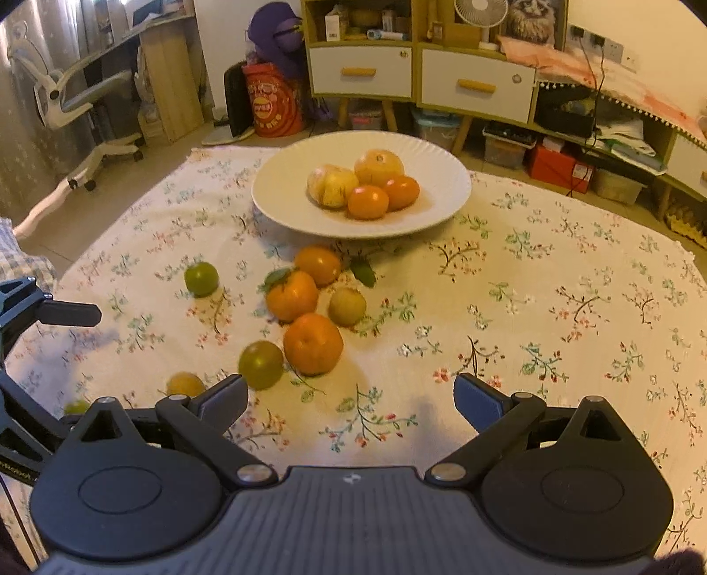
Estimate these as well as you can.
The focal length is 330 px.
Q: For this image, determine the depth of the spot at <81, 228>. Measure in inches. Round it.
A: 40 in.
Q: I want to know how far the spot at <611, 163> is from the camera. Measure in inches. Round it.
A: 30 in.
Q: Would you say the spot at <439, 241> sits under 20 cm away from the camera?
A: No.
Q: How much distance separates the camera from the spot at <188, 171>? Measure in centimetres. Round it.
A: 42 cm.
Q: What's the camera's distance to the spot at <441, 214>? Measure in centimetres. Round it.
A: 25 cm.
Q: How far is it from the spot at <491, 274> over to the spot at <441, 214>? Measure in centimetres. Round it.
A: 6 cm.
